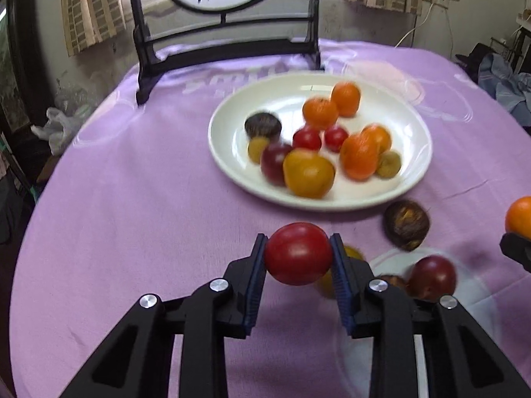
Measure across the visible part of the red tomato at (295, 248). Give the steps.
Real size ≈ 3.0 cm
Edge pixels: (287, 224), (307, 284)
Apparent size = sqrt((307 - 287)^2 + (284 - 224)^2) = 63 px
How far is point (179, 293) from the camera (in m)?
0.157
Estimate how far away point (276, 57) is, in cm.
45.1
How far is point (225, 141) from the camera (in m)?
0.253
